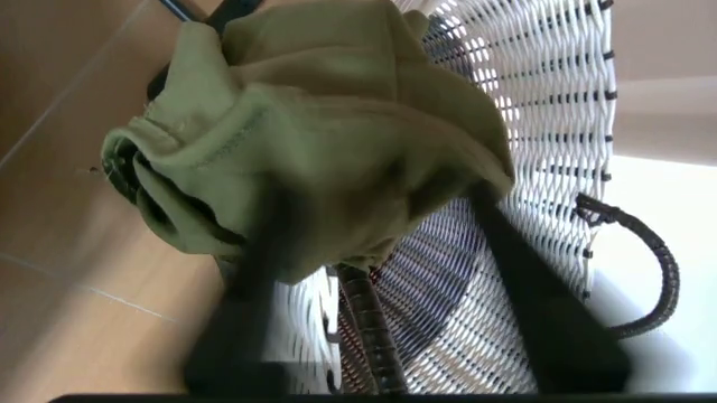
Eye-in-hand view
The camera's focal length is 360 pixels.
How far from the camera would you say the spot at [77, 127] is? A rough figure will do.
approx. 48 cm

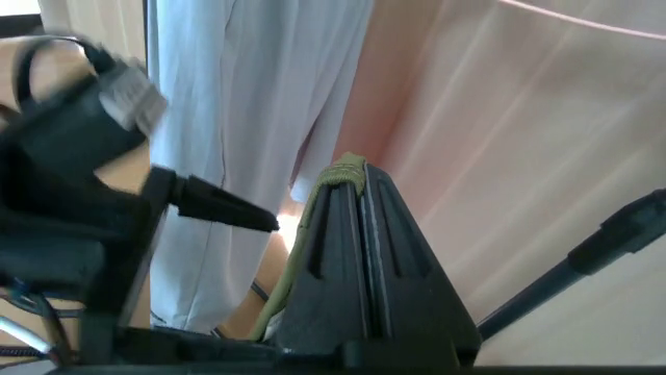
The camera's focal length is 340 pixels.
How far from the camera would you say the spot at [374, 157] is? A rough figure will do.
approx. 74 cm

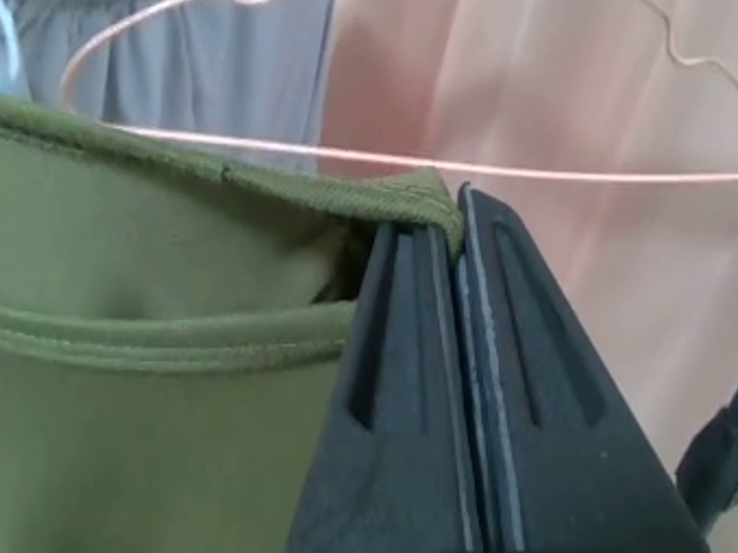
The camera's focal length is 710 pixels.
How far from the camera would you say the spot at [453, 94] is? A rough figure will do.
approx. 62 cm

